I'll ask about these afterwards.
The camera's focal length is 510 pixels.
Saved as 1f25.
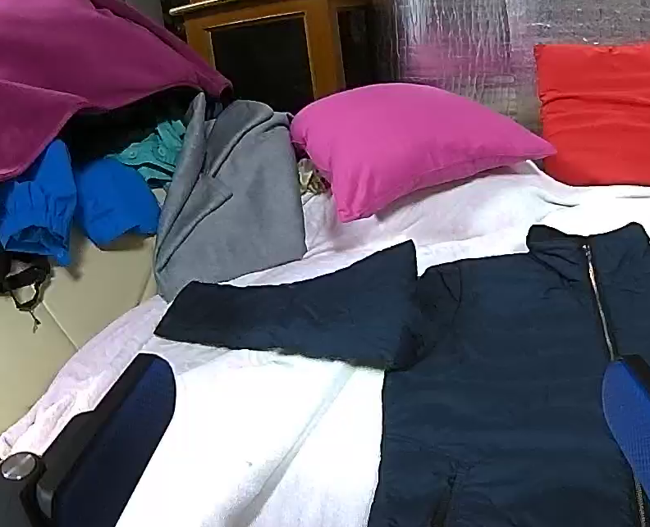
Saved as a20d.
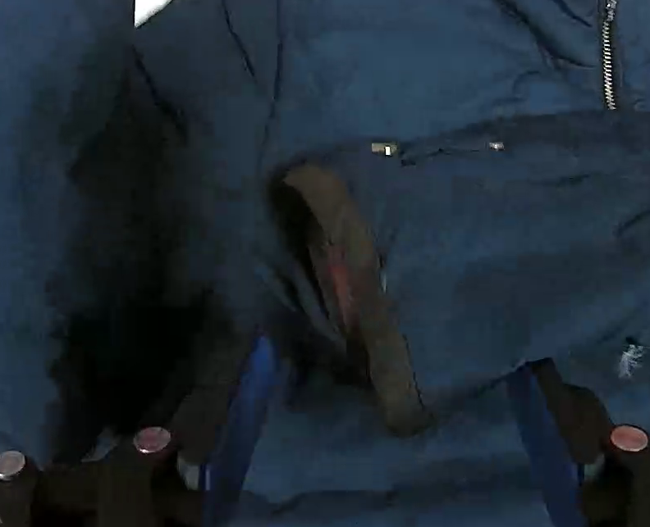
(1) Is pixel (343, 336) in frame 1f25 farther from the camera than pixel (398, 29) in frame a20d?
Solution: yes
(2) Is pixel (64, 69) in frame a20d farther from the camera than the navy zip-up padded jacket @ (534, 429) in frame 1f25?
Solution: no
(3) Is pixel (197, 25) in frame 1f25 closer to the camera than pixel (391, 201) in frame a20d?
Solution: no
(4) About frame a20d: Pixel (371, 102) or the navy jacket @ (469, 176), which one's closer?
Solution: the navy jacket @ (469, 176)
